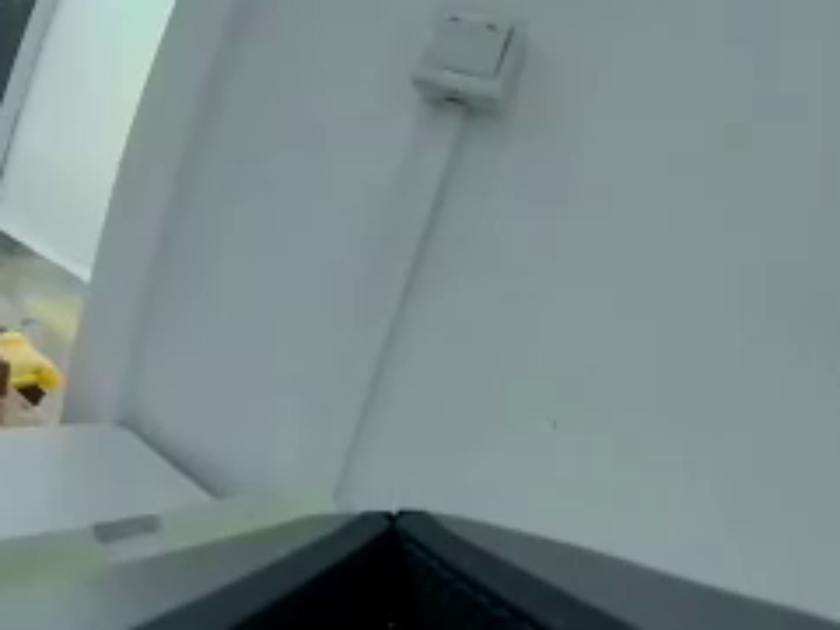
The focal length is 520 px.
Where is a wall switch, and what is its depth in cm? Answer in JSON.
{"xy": [470, 61], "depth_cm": 45.6}
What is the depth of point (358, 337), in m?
0.506
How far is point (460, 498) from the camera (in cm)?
46.5
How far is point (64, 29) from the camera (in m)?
1.154
